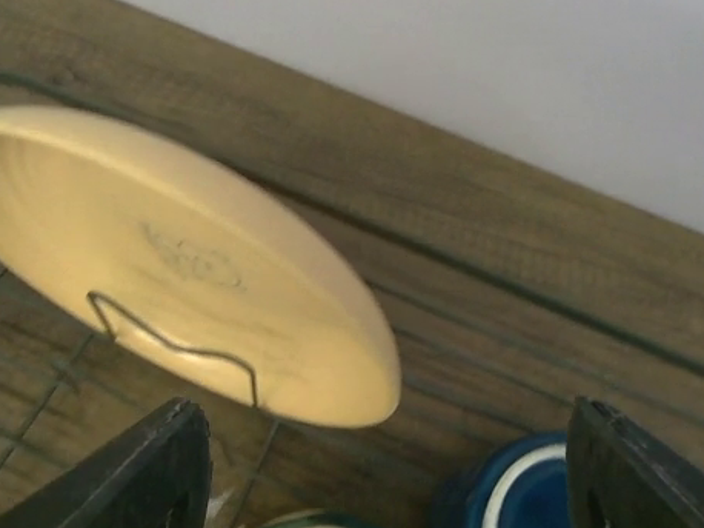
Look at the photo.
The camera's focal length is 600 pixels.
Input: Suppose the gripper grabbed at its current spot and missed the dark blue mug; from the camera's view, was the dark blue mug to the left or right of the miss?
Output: right
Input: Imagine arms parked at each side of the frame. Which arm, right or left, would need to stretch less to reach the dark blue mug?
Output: right
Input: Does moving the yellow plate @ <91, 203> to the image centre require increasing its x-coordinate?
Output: yes
